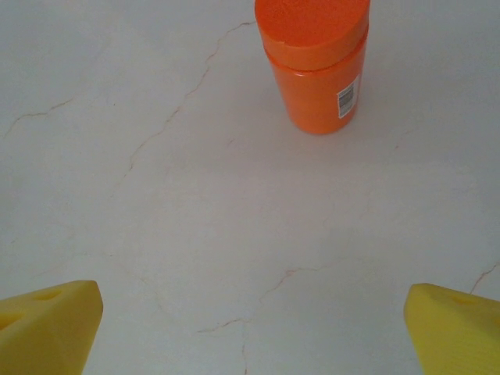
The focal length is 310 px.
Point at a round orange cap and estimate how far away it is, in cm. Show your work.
Location: (308, 34)
Edge pixels: (261, 35), (363, 35)
Span in pixels = 363 - 261 = 102 px
True span ≈ 4.5 cm
Depth = focal length · true span / span in pixels = 310 · 4.5 / 102 = 13.7 cm
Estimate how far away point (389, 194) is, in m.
0.21
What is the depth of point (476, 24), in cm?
21.2
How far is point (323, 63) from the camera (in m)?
0.14
